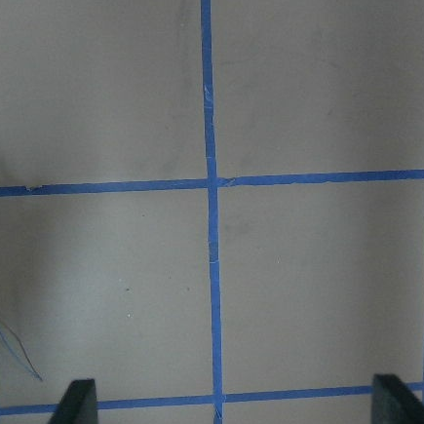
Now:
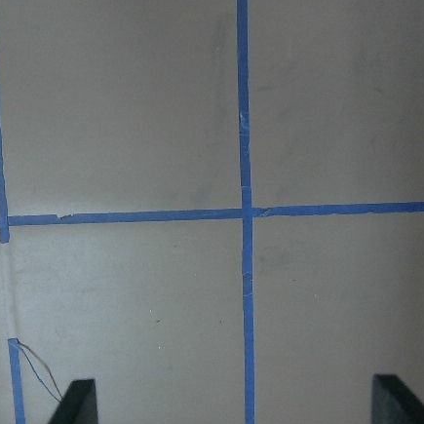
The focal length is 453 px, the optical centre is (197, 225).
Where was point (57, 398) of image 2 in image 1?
[28, 367]
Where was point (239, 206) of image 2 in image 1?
[204, 176]
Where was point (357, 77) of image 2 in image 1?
[314, 52]
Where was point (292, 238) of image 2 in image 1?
[256, 207]
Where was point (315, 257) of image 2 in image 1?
[277, 225]
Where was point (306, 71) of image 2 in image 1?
[266, 46]
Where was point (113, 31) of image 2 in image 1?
[80, 5]
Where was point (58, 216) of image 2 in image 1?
[28, 188]
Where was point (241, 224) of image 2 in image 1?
[206, 194]
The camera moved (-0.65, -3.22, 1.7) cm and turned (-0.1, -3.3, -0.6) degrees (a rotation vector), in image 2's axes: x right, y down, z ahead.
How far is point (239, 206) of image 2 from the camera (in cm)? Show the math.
Same point in image 1: (204, 176)
Lens distortion: small
Without the rotation = (204, 176) rotated by (0.1, 3.3, 0.6) degrees = (231, 175)
Parallax in y = 175 - 206 = -31 px
Pixels from centre = 175 - 225 = -50 px
Depth = (focal length * move down - pixels from centre * move ahead) / parallax = (453 * (-3.22) - (-50) * 1.7) / (-31) = (-1458.66 - (-85)) / (-31) = -1373.66 / (-31) = 44.3 cm
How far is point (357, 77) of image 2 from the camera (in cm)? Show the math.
Same point in image 1: (314, 52)
Lens distortion: small
Without the rotation = (314, 52) rotated by (0.1, 3.3, 0.6) degrees = (344, 50)
Parallax in y = 50 - 77 = -27 px
Pixels from centre = 50 - 225 = -175 px
Depth = (focal length * move down - pixels from centre * move ahead) / parallax = (453 * (-3.22) - (-175) * 1.7) / (-27) = (-1458.66 - (-297.5)) / (-27) = -1161.16 / (-27) = 43.0 cm
